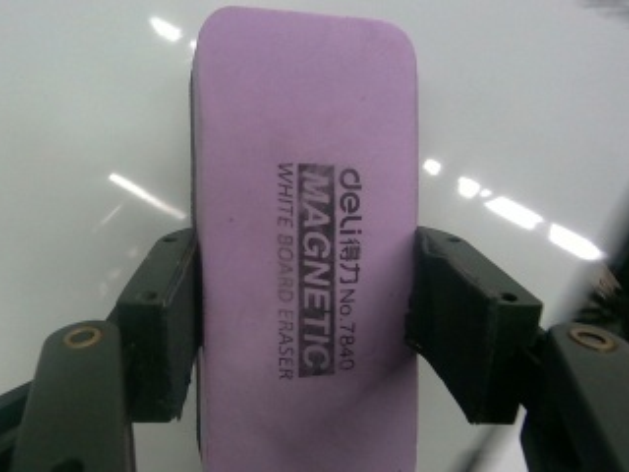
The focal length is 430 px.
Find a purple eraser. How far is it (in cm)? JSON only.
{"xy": [305, 85], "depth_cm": 8.8}
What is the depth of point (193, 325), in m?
0.087
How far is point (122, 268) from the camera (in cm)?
13.5
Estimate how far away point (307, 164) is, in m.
0.088
